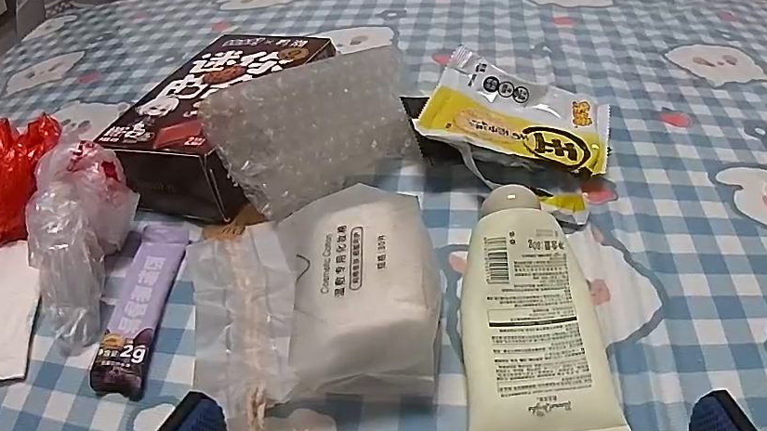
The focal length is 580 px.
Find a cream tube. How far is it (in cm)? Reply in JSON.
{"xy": [533, 324], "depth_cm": 23.2}
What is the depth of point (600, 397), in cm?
21.1
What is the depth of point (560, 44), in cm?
47.2
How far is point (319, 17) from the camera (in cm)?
51.8
